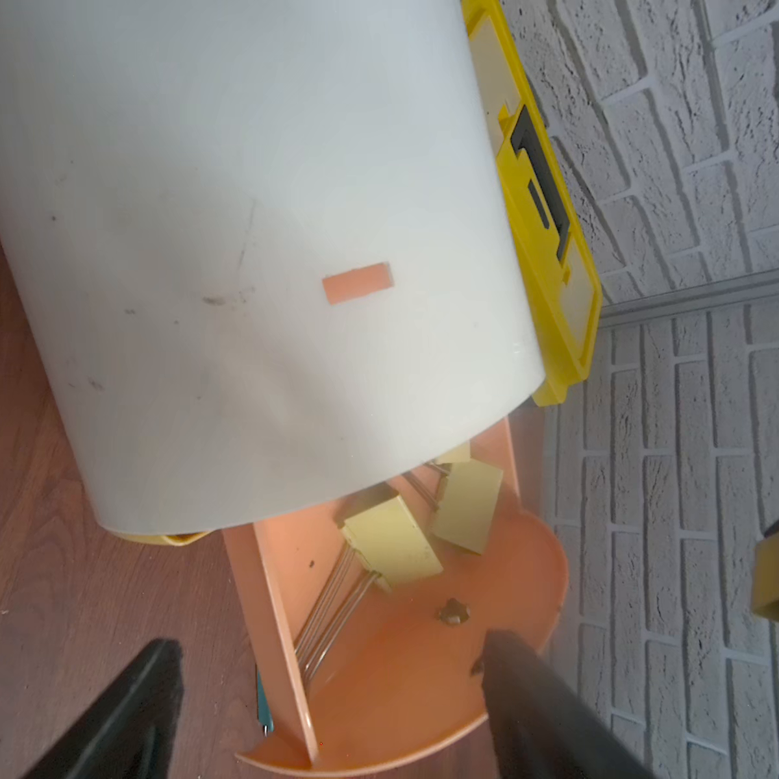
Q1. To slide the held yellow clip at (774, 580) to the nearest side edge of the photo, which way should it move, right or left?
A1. Right.

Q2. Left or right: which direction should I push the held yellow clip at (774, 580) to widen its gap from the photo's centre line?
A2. Right.

